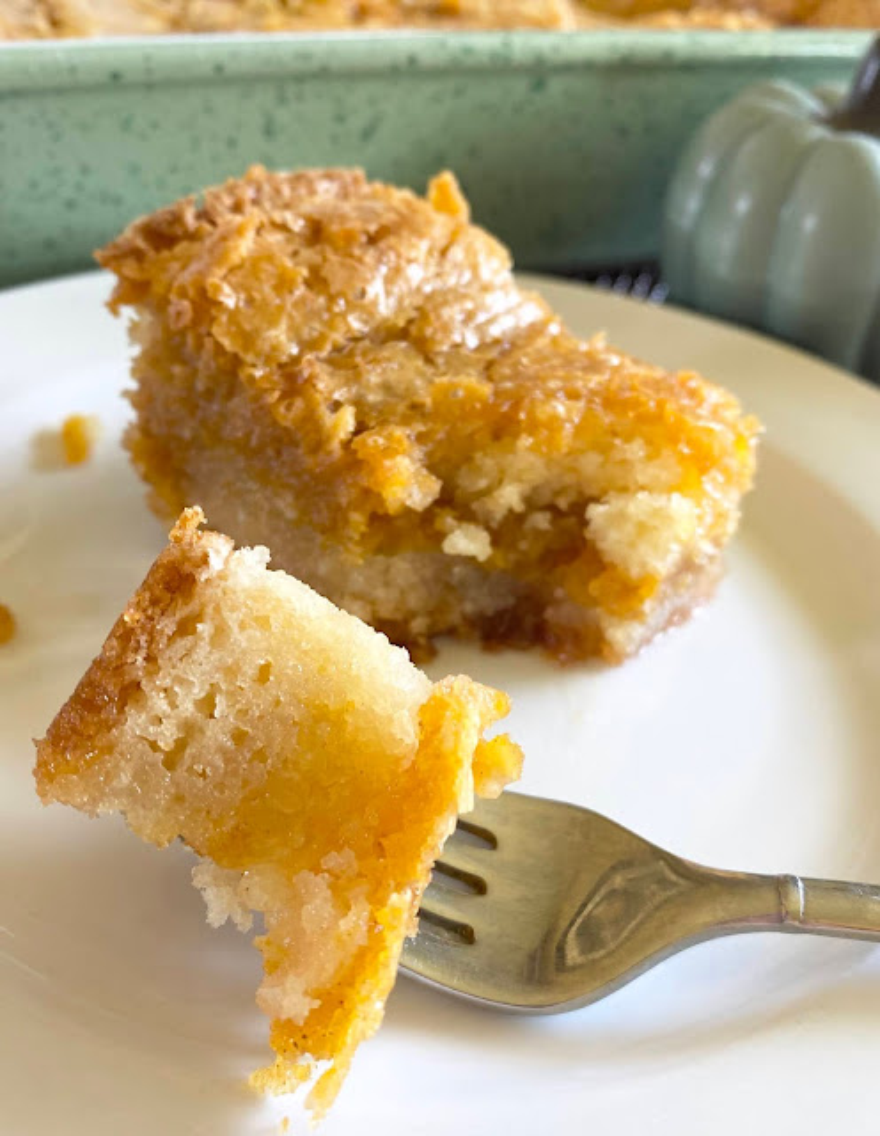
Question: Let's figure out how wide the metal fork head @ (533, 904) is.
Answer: From the image, the width of the metal fork head @ (533, 904) is estimated at 25 millimetres.

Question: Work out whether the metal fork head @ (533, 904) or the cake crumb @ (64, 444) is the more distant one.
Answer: When the metal fork head @ (533, 904) and the cake crumb @ (64, 444) are compared by camera distance, the farther is the cake crumb.

